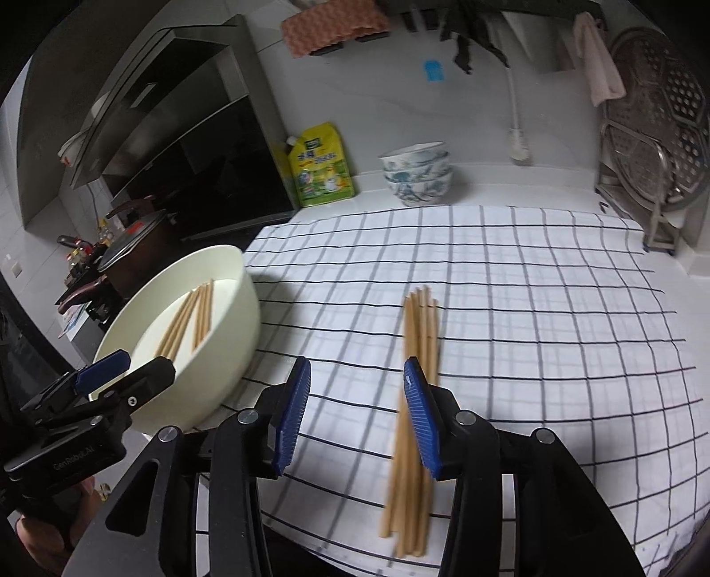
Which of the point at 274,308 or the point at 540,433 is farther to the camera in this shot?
the point at 274,308

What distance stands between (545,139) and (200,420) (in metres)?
0.685

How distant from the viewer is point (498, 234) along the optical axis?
0.329 metres

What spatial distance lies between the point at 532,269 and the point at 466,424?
0.278m

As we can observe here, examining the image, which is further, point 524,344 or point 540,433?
point 524,344

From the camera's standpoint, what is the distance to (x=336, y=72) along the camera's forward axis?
39.0cm

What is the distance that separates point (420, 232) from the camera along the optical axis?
14.76 inches

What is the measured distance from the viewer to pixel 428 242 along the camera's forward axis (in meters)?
0.356

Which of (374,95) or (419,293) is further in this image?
(374,95)

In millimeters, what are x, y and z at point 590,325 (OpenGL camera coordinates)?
(233, -22, -196)

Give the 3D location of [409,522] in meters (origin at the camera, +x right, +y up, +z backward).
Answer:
(0.035, -0.147, -0.137)

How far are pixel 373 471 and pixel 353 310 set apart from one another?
0.175 meters

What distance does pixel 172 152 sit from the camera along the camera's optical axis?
0.514 m

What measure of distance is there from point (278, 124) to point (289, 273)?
0.363 metres

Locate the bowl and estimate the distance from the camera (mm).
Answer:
(221, 346), 224 mm

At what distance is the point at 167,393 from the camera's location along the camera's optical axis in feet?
0.597

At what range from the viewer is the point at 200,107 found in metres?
0.414

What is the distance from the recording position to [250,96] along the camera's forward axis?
39.1 cm
